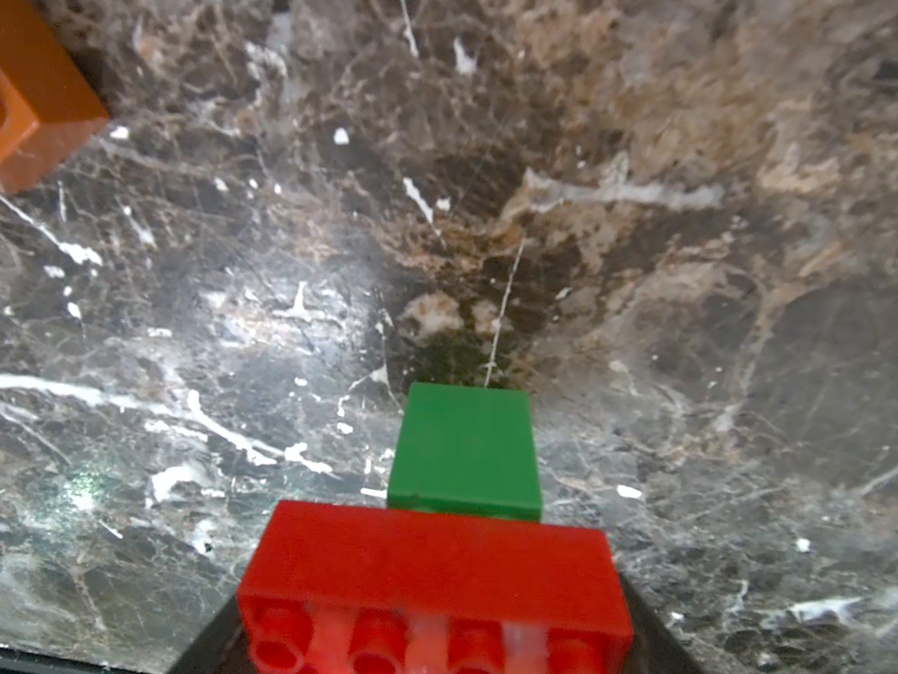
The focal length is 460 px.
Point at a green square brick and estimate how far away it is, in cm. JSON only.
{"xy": [463, 462], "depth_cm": 9.9}
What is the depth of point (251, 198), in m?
0.11
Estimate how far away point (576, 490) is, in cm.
13.8
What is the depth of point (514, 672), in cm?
7.4
